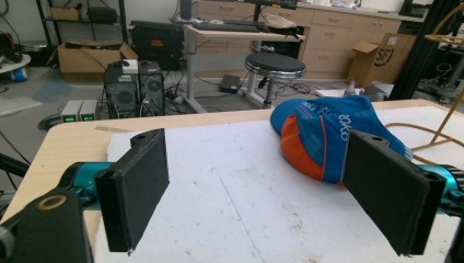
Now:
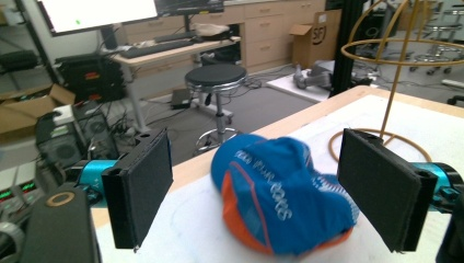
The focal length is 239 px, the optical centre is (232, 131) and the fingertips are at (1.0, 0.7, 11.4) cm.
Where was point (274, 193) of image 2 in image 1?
[341, 120]
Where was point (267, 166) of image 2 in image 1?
[332, 109]
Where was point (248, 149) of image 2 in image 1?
[315, 100]
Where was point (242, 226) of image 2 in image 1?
[300, 149]
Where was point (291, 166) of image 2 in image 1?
[357, 110]
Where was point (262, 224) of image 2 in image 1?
[323, 143]
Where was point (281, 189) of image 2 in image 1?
[348, 117]
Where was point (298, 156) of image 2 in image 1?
[365, 103]
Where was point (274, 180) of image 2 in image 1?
[340, 114]
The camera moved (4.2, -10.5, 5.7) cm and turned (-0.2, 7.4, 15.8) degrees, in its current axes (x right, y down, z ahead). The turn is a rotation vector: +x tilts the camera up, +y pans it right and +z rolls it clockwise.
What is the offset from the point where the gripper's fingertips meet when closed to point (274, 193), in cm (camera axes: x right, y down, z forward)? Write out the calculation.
Same point in image 1: (341, 120)
Lens distortion: small
With the camera's turn undone = (341, 120) rotated by (0.2, -7.4, -15.8) degrees = (299, 96)
Parallax in y = 96 - 193 = -97 px
Pixels from centre = 96 - 131 = -35 px
Depth = (focal length · move down - pixels from centre · move ahead) / parallax = (239 · (-10.5) - (-35) · 5.7) / (-97) = (-2509.5 - (-199.5)) / (-97) = -2310 / (-97) = 23.8 cm
Right of the camera = (x - centre x) · depth / focal length = (274 - 232) · 23.8 / 239 = 4.2 cm
Down from the camera = (y - centre y) · depth / focal length = (193 - 131) · 23.8 / 239 = 6.2 cm
Offset = (right, down, depth) - fingertips = (4.2, 6.2, 23.8) - (1.0, 0.7, 11.4) = (3.2, 5.5, 12.4) cm
Would the fingertips close on that exact spot? no
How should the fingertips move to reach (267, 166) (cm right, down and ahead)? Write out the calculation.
Same point in image 1: (332, 109)
Lens distortion: small
With the camera's turn undone = (332, 109) rotated by (0.2, -7.4, -15.8) degrees = (289, 88)
Parallax in y = 88 - 166 = -78 px
Pixels from centre = 88 - 131 = -43 px
Depth = (focal length · move down - pixels from centre · move ahead) / parallax = (239 · (-10.5) - (-43) · 5.7) / (-78) = (-2509.5 - (-245.1)) / (-78) = -2264.4 / (-78) = 29.0 cm
Right of the camera = (x - centre x) · depth / focal length = (267 - 232) · 29.0 / 239 = 4.2 cm
Down from the camera = (y - centre y) · depth / focal length = (166 - 131) · 29.0 / 239 = 4.2 cm
Offset = (right, down, depth) - fingertips = (4.2, 4.2, 29.0) - (1.0, 0.7, 11.4) = (3.2, 3.5, 17.6) cm
Would the fingertips close on that exact spot? no
